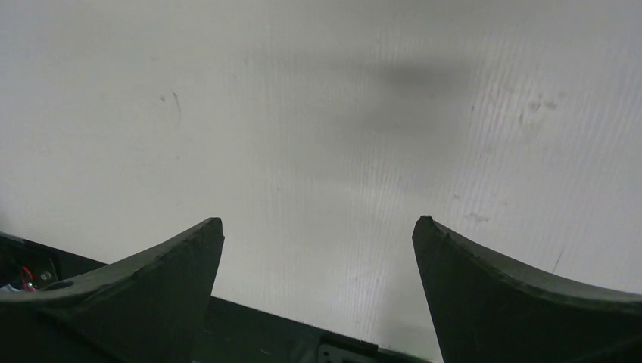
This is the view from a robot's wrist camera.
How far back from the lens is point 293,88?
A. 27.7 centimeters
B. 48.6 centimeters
A.
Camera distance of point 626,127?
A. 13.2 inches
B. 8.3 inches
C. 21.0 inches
B.
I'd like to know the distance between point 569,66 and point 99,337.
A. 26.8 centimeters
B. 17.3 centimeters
A.
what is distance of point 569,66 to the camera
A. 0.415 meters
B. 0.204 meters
B.
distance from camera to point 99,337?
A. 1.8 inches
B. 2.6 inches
B.
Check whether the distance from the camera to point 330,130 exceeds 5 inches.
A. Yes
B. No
A.
